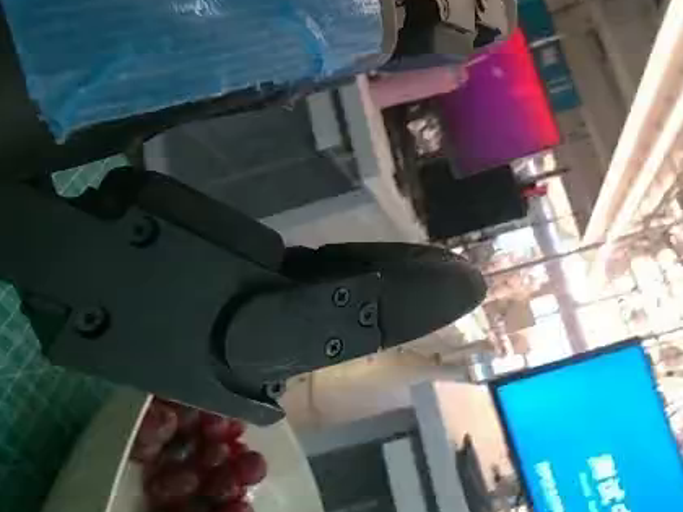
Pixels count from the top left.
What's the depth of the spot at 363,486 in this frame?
160 centimeters
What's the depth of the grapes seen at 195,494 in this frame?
35 centimeters
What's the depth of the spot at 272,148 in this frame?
216 centimeters
